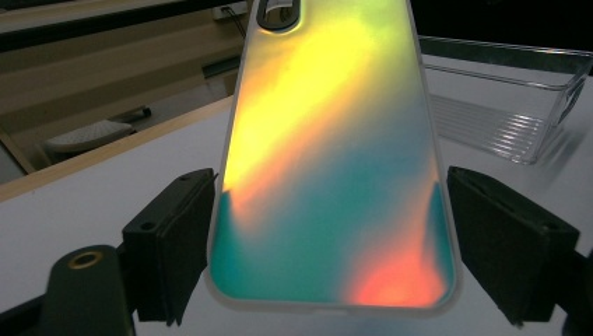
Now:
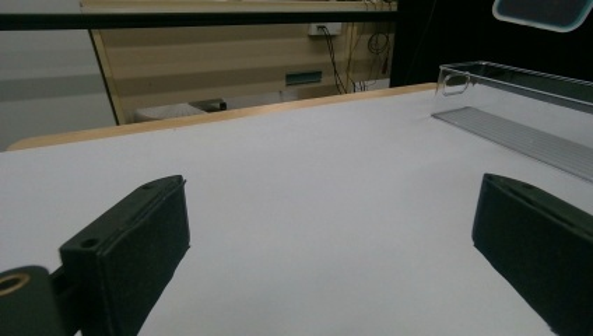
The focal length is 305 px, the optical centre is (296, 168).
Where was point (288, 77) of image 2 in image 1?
[205, 69]
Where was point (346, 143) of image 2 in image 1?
hidden
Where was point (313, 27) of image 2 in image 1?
[217, 10]
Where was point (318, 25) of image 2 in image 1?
[221, 8]
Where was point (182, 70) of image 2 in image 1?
[81, 88]
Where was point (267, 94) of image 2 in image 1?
[188, 92]
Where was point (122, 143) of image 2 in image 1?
out of view
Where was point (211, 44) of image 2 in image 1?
[106, 51]
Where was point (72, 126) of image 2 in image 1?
out of view
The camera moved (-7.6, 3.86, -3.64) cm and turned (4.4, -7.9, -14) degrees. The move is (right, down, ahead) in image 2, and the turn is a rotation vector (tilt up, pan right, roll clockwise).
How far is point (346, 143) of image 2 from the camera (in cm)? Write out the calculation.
Same point in image 1: hidden, so can't triangulate
Depth by eye ≈ 37.2 cm
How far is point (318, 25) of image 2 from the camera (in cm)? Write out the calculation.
Same point in image 1: (221, 8)
Lens distortion: small
Without the rotation = (221, 8) rotated by (-4.4, 7.9, 14) degrees = (302, 31)
Parallax in x = 302 - 318 = -16 px
Pixels from centre = 302 - 296 = 6 px
Depth = (focal length * move right - pixels from centre * move ahead) / parallax = (305 * (-7.6) - 6 * (-3.64)) / (-16) = (-2318 - (-21.84)) / (-16) = -2296.16 / (-16) = 143.5 cm
